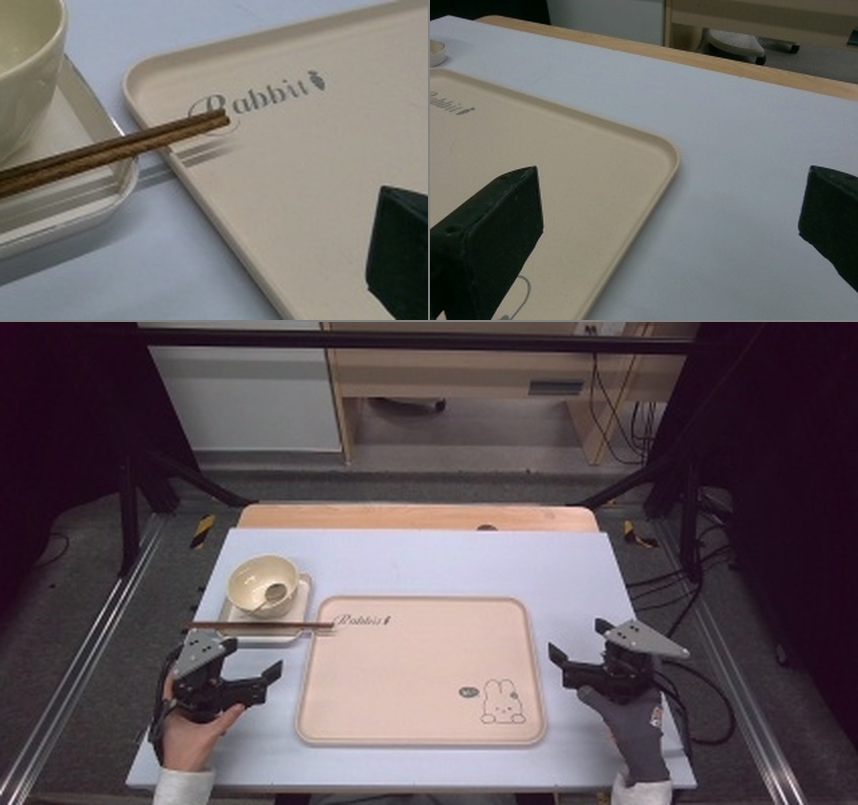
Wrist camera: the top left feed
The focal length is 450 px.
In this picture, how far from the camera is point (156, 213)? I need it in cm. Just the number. 20.4
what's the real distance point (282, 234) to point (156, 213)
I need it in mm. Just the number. 57
